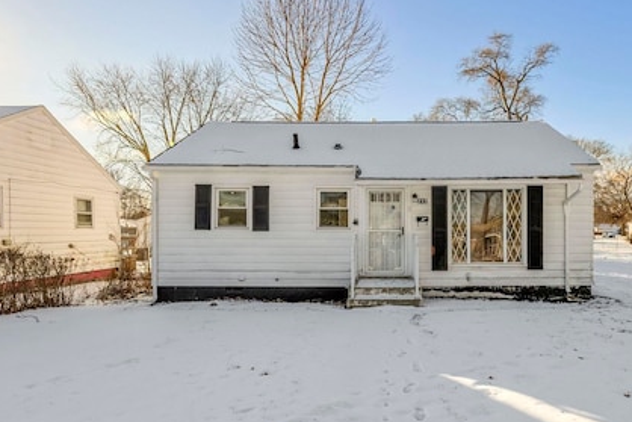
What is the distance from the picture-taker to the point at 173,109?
79.6 ft

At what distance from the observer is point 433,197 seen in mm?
8836

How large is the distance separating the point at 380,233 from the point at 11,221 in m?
9.90

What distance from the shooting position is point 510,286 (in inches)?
336

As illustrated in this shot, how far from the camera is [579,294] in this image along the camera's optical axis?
326 inches

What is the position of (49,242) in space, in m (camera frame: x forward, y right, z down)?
(13.16, -7.60, 0.98)

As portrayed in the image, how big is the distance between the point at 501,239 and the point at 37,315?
30.8 ft

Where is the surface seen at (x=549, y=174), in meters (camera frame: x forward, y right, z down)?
(8.09, 5.12, -0.81)

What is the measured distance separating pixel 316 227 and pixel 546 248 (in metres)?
5.32

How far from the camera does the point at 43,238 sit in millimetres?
13005

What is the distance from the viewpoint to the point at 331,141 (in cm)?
1068

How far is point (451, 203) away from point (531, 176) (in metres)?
1.83

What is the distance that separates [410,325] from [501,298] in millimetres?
3184

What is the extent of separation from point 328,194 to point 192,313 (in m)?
3.81

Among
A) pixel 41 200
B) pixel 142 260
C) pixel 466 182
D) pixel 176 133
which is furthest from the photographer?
pixel 176 133

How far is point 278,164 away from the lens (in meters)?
9.47

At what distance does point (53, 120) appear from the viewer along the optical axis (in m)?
13.9

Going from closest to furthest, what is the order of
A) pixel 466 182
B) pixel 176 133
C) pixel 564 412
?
1. pixel 564 412
2. pixel 466 182
3. pixel 176 133

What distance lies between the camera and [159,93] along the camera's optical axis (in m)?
24.1

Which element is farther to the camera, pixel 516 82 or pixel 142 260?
pixel 516 82

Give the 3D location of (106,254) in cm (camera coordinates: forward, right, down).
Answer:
(1531, -709, 158)

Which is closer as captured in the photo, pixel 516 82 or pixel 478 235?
pixel 478 235

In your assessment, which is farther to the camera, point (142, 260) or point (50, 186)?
point (142, 260)
